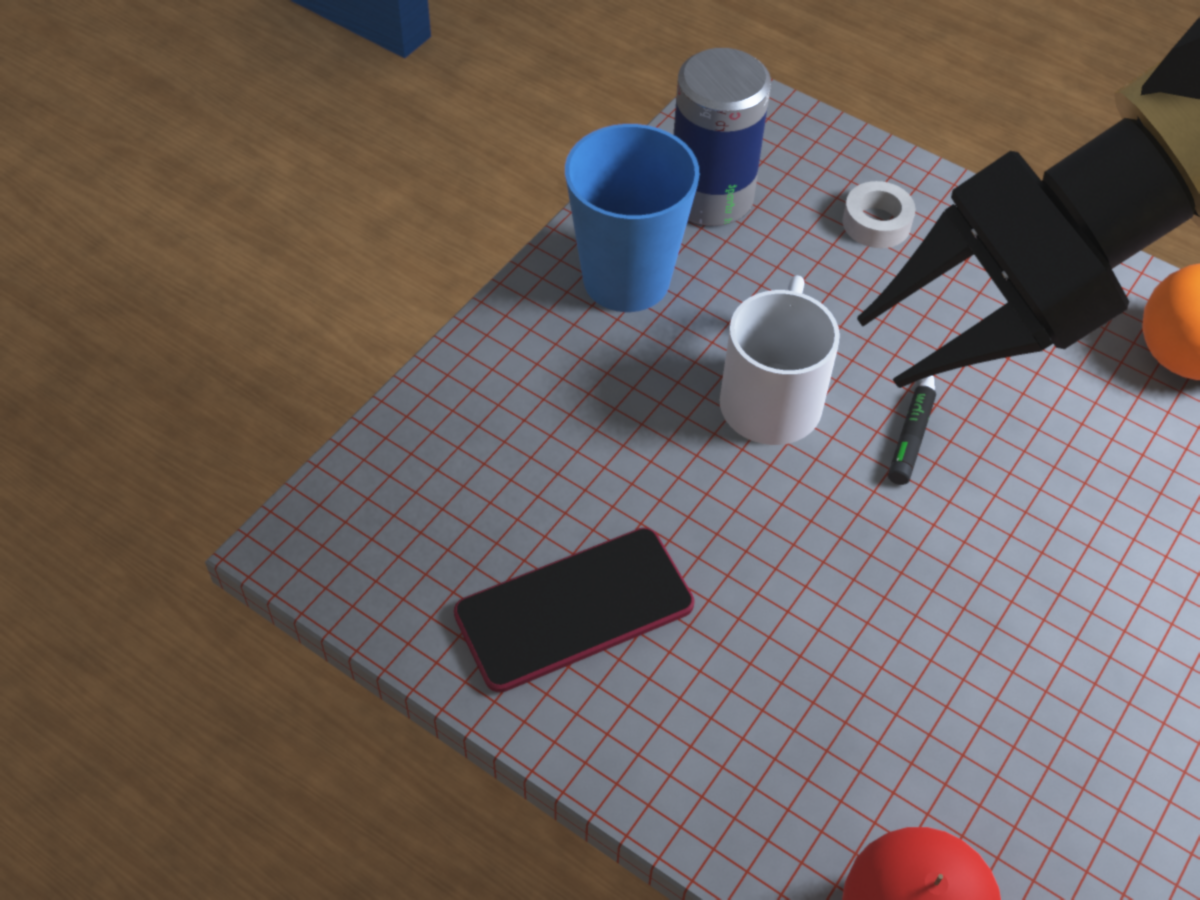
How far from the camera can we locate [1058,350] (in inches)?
41.45

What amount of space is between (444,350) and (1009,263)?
476 millimetres

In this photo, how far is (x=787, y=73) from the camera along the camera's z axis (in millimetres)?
2343

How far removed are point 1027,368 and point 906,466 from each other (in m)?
0.141

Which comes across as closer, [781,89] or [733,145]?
[733,145]

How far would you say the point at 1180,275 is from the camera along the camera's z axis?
100.8 cm

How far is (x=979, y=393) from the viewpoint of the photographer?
102.9cm

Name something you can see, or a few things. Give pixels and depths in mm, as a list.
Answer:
- mug [780, 345]: 1019 mm
- marker [912, 433]: 988 mm

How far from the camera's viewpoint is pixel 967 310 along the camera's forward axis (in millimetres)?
1073

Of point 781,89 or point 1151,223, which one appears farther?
point 781,89

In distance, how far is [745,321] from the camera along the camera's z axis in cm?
98.5

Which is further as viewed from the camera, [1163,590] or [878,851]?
[1163,590]

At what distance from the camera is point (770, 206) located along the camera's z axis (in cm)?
113.1

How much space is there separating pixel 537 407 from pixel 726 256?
0.200m

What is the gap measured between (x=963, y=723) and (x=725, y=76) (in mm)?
473

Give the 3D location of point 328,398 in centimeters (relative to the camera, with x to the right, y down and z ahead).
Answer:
(-36.2, -6.9, 194.8)

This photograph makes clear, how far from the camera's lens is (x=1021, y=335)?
66.4 cm

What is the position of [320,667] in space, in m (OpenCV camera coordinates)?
(-0.329, 0.256, 1.719)
